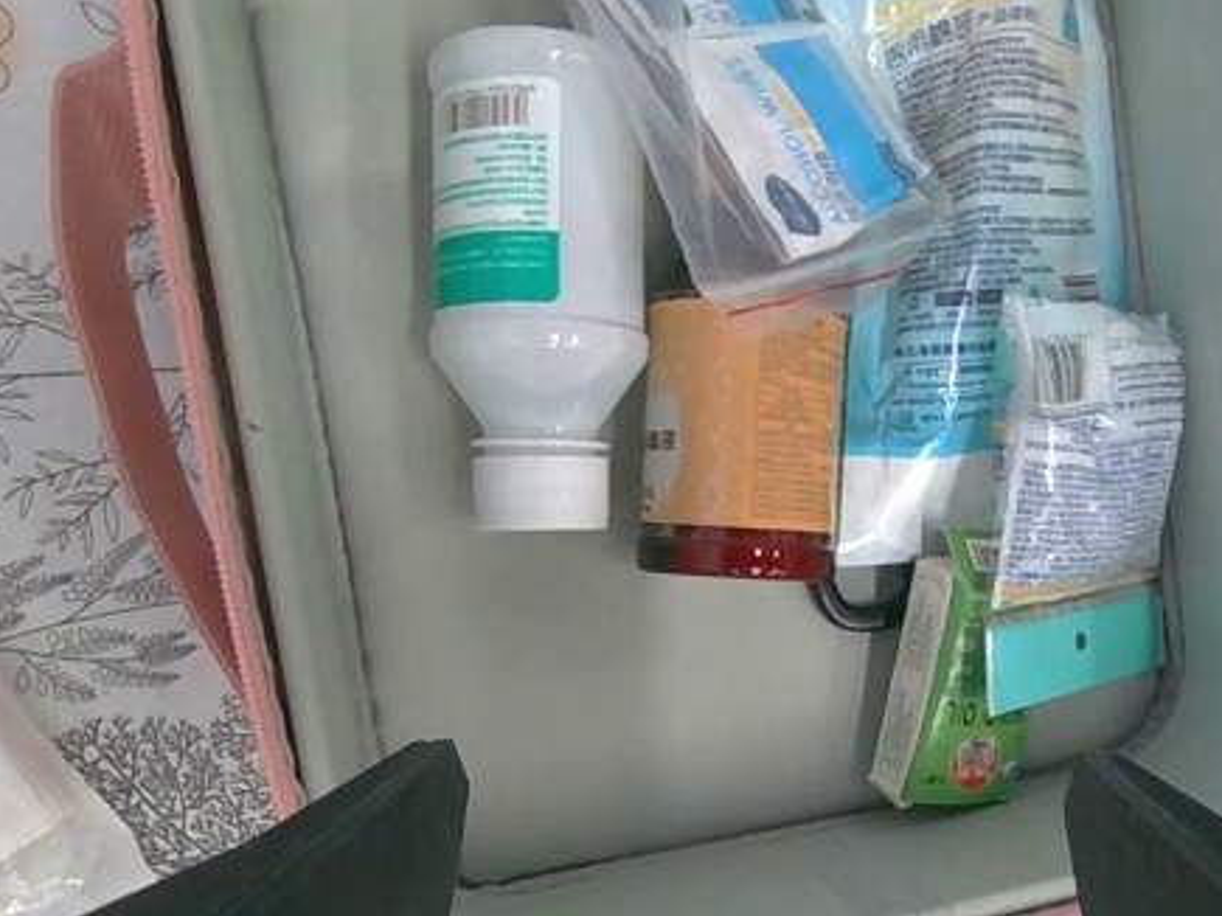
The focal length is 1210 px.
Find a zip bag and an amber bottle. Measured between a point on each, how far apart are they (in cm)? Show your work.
Zip bag: at (773, 127), depth ~ 24.4 cm
Amber bottle: at (743, 436), depth ~ 25.7 cm
Offset across the image ~ 6.1 cm
Depth offset = 25.7 - 24.4 = 1.3 cm
Straight-line distance = sqrt(offset across the image**2 + depth offset**2) = sqrt(6.1**2 + 1.3**2) = 6.2 cm
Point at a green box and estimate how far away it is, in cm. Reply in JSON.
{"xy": [953, 703], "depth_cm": 28.8}
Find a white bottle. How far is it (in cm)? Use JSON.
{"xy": [532, 268], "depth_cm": 24.2}
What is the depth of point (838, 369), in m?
0.269
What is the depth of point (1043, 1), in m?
0.281
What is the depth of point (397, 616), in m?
0.288
